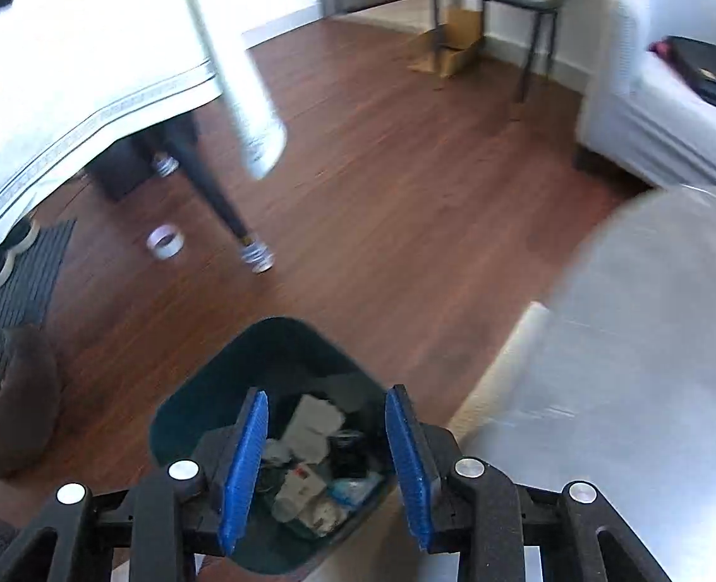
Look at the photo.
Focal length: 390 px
Say which is nearer to the lens: point (616,71) or point (176,557). Answer in JSON.
Answer: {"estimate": "point (176,557)"}
Say which is nearer to the lens: point (474,113) or point (265,285). Answer in JSON.
Answer: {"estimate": "point (265,285)"}
From this vantage point, how far off is point (343,261)? Report lengths in inches. Answer in JSON.
Answer: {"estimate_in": 31.7}
I'd like the distance from the camera to point (71,318). Report lengths in inches. Answer in JSON.
Answer: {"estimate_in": 30.1}
